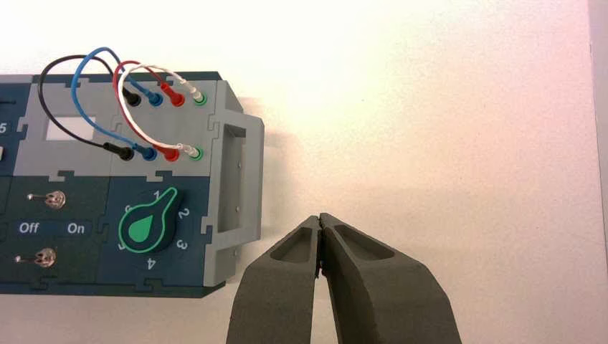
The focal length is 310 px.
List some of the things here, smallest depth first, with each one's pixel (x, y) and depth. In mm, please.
white cable: [191, 150], 279 mm
gray blue control panel: [76, 218], 285 mm
black cable: [125, 153], 287 mm

